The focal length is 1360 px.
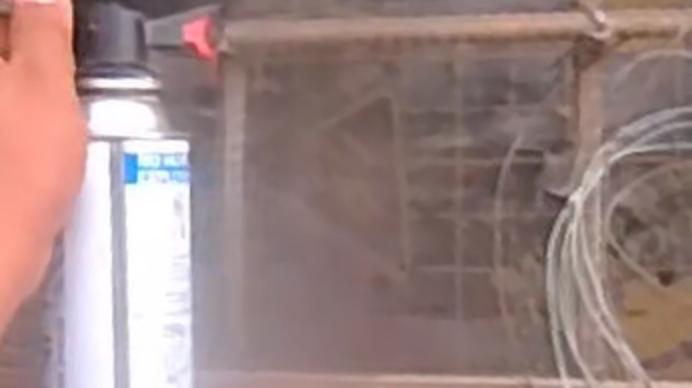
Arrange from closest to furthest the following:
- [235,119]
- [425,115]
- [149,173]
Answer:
[149,173]
[235,119]
[425,115]

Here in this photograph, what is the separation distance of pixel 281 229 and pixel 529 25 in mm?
171

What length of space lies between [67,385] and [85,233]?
6.4cm

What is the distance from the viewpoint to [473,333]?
26.90 inches

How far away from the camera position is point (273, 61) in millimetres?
683

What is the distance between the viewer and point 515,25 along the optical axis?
23.41 inches

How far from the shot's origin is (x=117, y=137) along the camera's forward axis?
1.852ft

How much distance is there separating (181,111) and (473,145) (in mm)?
147

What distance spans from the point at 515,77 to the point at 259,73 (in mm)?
128

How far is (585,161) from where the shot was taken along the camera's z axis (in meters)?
0.607

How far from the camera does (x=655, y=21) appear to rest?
609 millimetres

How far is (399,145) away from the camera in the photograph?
688 mm

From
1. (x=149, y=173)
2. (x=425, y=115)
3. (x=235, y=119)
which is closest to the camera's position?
(x=149, y=173)

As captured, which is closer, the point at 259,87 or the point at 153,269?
the point at 153,269

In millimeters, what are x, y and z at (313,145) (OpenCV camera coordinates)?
(-17, -25, 690)

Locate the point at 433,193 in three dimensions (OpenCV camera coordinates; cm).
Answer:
(4.3, 0.0, 68.5)

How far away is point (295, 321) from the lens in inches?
26.99

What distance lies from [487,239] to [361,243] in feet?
0.206

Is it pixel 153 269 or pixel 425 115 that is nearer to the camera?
pixel 153 269

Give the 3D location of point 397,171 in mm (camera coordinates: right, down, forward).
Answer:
(26, -12, 687)

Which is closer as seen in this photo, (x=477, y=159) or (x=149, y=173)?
(x=149, y=173)

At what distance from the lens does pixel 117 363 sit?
560 millimetres

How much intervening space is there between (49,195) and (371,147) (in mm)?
208
